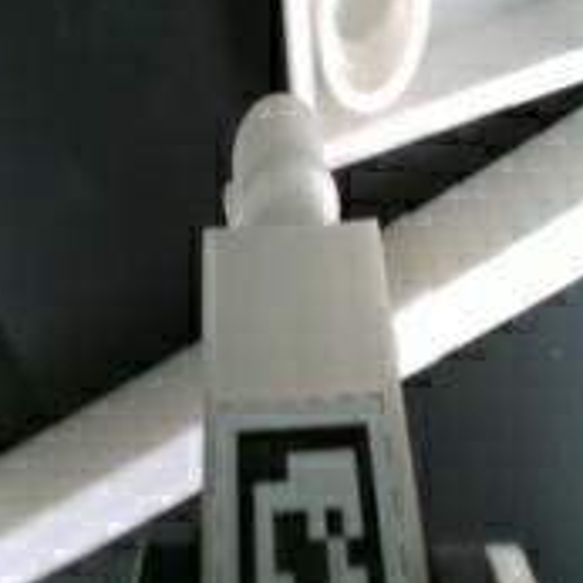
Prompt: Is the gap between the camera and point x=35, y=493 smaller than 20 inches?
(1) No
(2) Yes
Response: (2) Yes

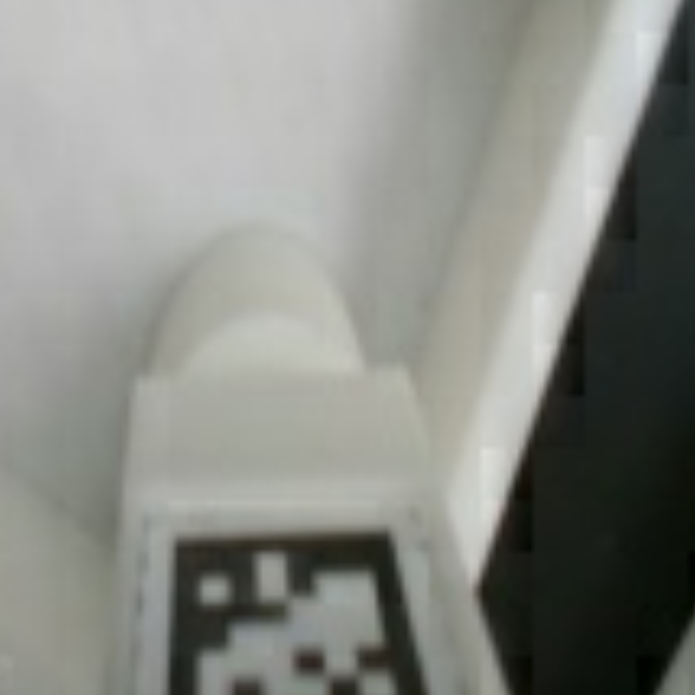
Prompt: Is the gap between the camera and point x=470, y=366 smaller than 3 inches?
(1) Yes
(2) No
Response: (2) No

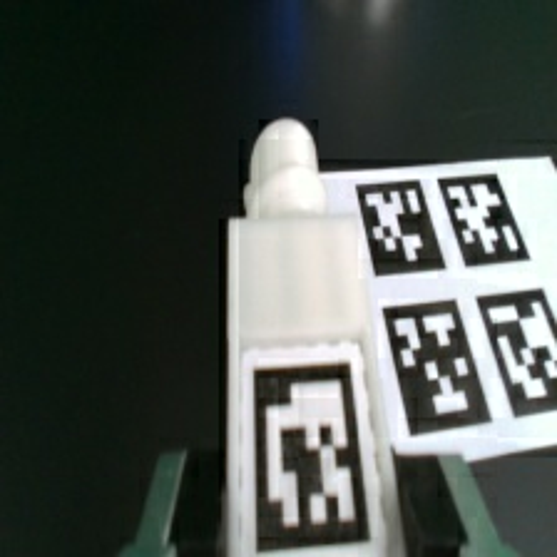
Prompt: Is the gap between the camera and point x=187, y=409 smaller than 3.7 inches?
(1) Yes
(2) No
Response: (2) No

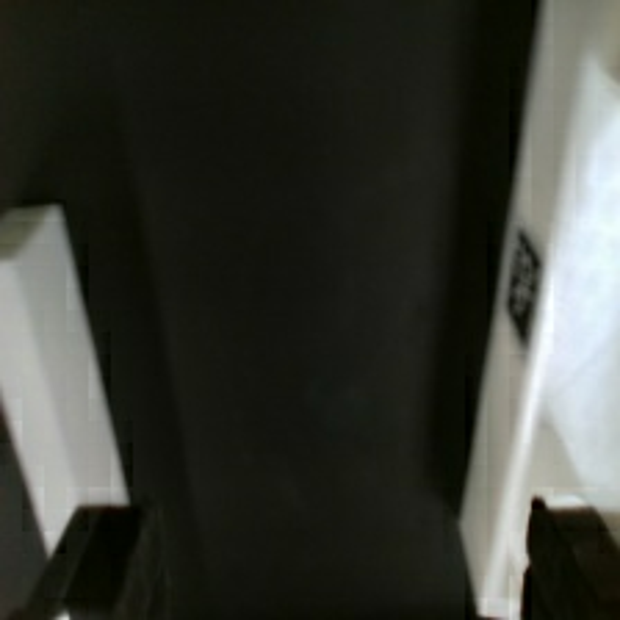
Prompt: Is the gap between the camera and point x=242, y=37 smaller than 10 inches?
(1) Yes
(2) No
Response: (1) Yes

